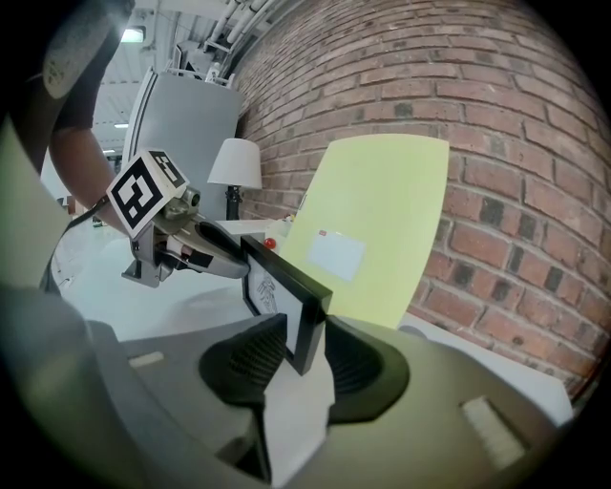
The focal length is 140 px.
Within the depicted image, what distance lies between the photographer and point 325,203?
0.808 ft

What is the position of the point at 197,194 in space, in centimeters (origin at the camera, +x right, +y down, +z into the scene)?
(-14.3, -6.5, 15.7)

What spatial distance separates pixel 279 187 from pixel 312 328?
1.594 ft

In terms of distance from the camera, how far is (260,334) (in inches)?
2.74

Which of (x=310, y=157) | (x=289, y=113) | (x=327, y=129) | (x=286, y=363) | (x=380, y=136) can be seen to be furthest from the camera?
(x=289, y=113)

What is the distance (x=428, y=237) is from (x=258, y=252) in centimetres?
19.6

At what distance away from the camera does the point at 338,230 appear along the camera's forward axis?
0.218 m

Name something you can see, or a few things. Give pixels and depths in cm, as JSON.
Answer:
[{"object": "lamp", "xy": [234, 163], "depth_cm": 42.1}]

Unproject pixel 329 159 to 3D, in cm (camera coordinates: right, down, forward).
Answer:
(4.8, -17.3, 26.9)

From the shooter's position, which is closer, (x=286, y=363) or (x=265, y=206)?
(x=286, y=363)

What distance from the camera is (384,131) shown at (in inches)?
9.15

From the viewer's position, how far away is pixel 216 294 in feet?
0.702

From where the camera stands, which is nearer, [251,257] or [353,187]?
[251,257]

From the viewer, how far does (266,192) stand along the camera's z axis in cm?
55.3

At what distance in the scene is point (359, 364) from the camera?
0.194 ft

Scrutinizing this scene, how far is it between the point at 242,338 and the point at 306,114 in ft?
1.794

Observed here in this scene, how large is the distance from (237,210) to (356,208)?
49.4 centimetres

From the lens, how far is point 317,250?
0.763 ft
